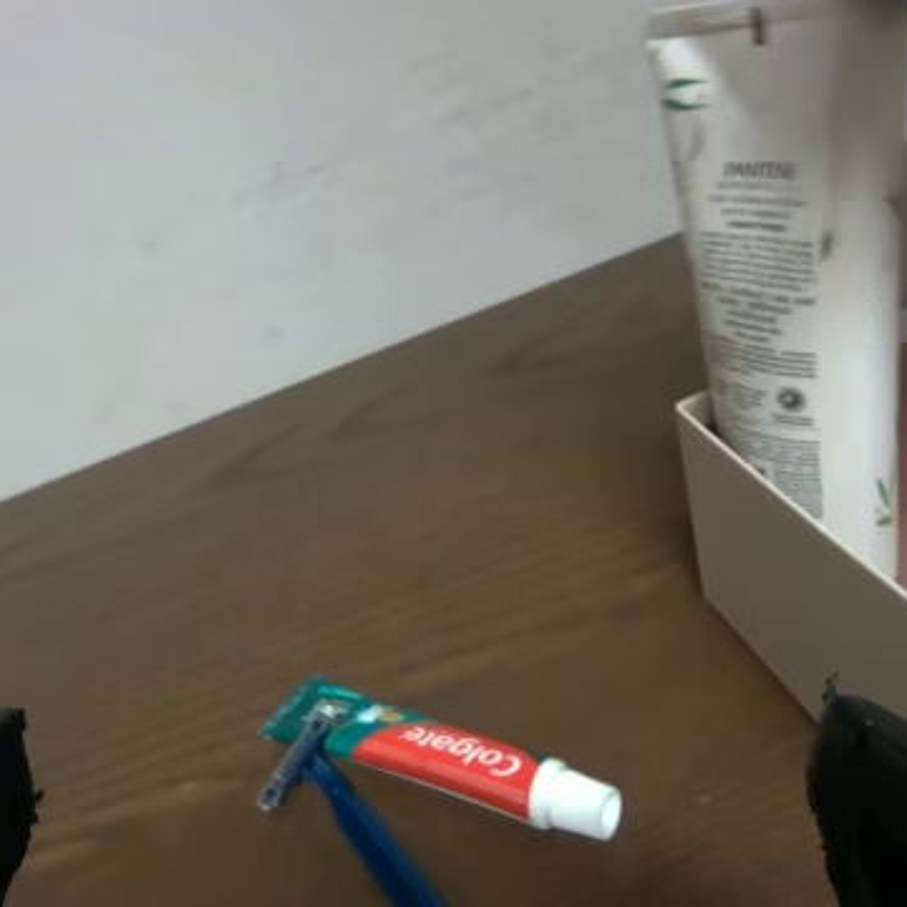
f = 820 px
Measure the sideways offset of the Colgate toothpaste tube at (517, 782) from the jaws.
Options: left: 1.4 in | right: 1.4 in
right: 1.4 in
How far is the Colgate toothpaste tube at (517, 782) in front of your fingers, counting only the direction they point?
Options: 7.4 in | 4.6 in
4.6 in
